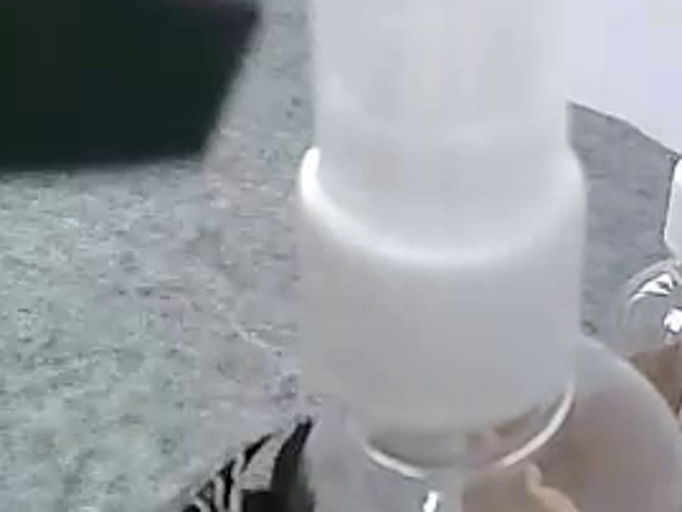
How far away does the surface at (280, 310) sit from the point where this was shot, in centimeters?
39.8
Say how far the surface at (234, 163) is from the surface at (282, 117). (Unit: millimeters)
46
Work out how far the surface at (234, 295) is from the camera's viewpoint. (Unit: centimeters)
40.3
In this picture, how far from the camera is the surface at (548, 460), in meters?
0.108
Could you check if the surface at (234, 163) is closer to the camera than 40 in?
yes
